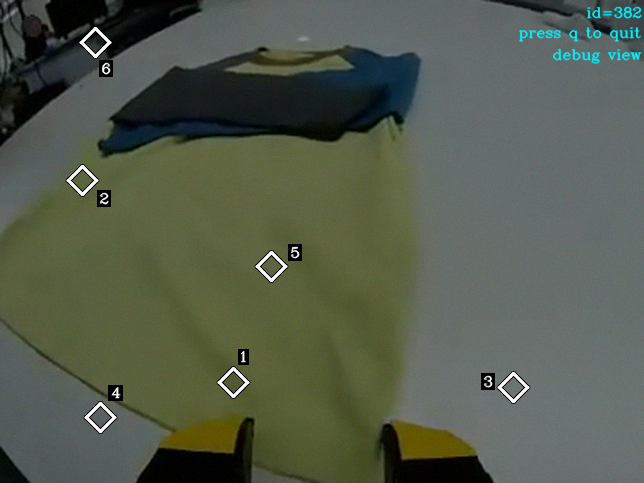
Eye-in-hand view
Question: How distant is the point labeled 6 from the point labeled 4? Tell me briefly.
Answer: Roughly 90.2 in.

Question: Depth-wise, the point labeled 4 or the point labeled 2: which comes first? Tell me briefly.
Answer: The point labeled 4.

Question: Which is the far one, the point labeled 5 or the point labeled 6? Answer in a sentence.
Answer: The point labeled 6, it's more distant.

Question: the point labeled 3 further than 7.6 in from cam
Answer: No.

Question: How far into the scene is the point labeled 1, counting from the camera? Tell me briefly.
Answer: Depth: 5.3 in.

